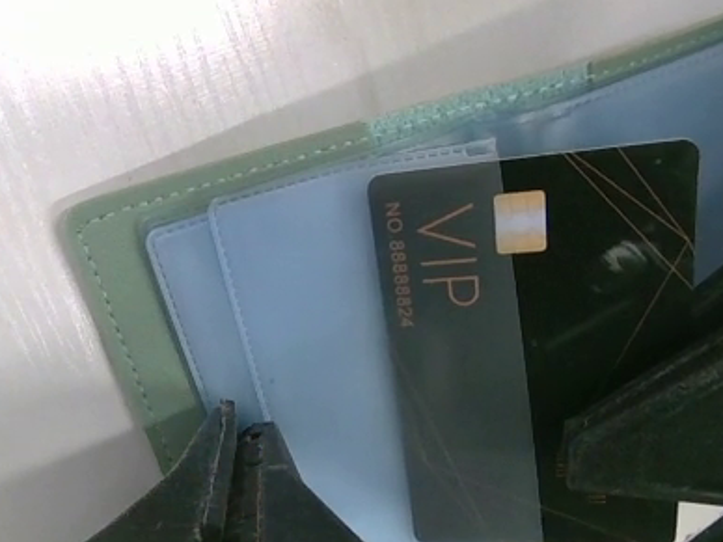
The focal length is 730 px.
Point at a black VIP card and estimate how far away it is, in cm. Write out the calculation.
Pixel: (535, 272)
Edge pixels: (390, 343), (679, 343)
Size in the image = 679 - 390 = 289 px
Real size ≈ 5.2 cm
Distance from the camera = focal length * real size / size in the image = 730 * 5.2 / 289 = 13.1 cm
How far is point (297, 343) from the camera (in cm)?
14.5
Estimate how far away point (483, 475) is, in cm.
15.0
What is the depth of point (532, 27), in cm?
16.8
